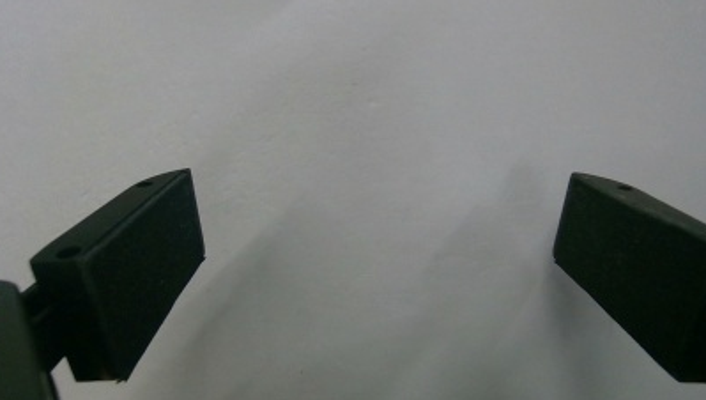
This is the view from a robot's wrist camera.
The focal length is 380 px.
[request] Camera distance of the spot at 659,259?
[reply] about 6.5 centimeters
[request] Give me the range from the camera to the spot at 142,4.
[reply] about 15.3 centimeters
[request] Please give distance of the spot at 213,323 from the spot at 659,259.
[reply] about 10.8 centimeters
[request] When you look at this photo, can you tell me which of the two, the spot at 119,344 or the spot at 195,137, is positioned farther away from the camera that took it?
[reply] the spot at 195,137
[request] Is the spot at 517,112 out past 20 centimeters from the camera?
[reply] nope
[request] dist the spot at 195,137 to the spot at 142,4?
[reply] about 6.9 centimeters
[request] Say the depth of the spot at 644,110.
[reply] about 12.2 centimeters
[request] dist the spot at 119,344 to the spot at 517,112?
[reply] about 12.4 centimeters
